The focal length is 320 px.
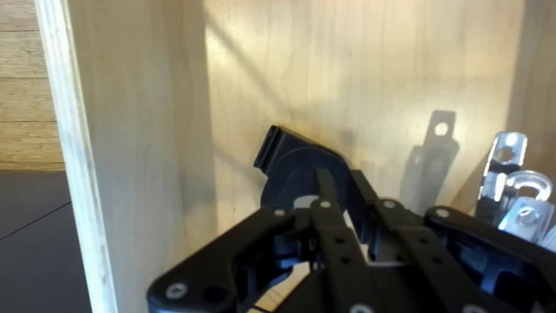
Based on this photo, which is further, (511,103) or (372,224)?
(511,103)

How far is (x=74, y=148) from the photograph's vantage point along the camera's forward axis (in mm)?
129

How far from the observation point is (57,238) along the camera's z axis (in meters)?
0.607

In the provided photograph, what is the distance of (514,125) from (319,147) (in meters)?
0.120

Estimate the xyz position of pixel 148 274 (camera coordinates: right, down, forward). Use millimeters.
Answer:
(-74, 66, 178)

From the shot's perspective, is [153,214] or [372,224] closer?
[372,224]

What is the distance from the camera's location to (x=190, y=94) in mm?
206

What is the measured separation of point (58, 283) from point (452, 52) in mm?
566

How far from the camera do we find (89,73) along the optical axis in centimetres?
12.8

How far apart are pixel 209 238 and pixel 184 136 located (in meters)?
0.077

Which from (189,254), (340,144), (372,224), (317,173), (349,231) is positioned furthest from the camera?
(189,254)

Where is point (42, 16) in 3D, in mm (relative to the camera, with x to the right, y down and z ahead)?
(-87, -51, 116)

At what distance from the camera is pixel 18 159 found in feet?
3.772

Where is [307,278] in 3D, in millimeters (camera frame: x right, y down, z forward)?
(8, 35, 92)

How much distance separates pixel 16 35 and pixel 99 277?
1257 millimetres

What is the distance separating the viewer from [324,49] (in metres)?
0.191

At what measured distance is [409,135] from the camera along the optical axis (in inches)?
7.95

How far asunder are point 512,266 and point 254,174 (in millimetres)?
151

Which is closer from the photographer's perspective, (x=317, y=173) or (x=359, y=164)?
(x=317, y=173)

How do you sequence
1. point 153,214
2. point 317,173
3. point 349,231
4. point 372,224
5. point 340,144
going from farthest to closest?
point 340,144, point 153,214, point 317,173, point 372,224, point 349,231

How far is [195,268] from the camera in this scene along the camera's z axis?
0.091m

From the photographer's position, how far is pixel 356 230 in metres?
0.145

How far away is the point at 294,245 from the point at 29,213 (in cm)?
86.3
